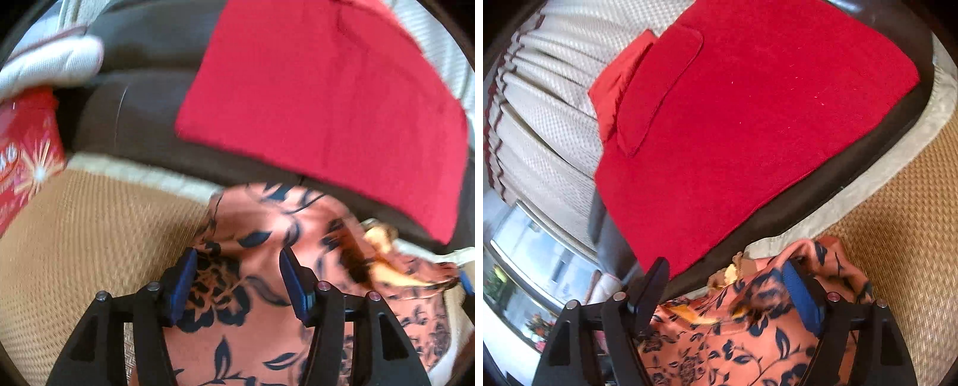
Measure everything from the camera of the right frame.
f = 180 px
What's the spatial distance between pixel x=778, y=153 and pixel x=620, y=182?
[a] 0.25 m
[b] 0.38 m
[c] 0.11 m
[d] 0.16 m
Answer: b
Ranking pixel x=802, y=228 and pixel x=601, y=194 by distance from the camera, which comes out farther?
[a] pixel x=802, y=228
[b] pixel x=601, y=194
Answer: b
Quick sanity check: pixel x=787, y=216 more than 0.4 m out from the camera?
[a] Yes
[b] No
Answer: b
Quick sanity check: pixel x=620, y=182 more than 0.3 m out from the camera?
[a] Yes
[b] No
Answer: a
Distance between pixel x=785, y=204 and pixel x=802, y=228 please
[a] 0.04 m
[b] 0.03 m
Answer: a
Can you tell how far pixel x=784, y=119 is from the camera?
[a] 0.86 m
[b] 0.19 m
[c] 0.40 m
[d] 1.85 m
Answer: b
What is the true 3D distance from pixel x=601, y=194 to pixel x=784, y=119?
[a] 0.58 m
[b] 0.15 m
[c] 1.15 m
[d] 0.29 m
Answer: a
